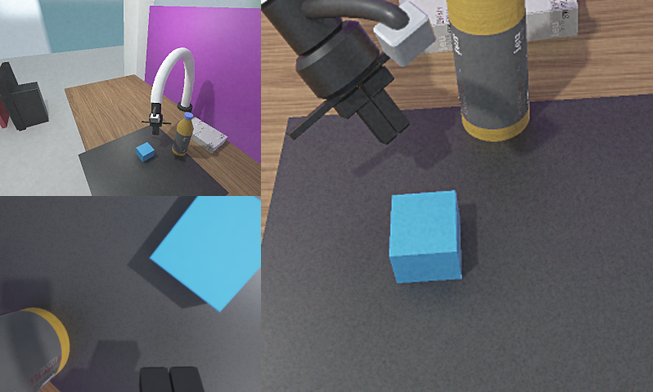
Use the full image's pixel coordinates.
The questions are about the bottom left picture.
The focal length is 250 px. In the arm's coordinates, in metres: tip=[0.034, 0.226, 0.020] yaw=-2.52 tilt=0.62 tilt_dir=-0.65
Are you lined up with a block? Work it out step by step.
Block: at (215, 243)
Spot straight below the gripper: (168, 335)
Offset right in the picture ~ 0.025 m
Offset up in the picture ~ 0.063 m
Picture right, in the arm's axes = (cos(yaw), sin(yaw)) = (cos(-2.52), sin(-2.52)) = (-0.813, -0.582)
Picture up, in the arm's axes = (-sin(yaw), cos(yaw)) = (0.582, -0.813)
Move = offset right * picture right + offset up * picture up = 0.025 * (-0.813, -0.582) + 0.063 * (0.582, -0.813) = (0.016, -0.066) m
Target = tip + move = (0.034, 0.226) + (0.016, -0.066) = (0.050, 0.160) m
Distance to move = sqrt(0.016**2 + (-0.066)**2) = 0.068 m
Lined up (within 0.02 m)? 0.068 >= 0.02, so no
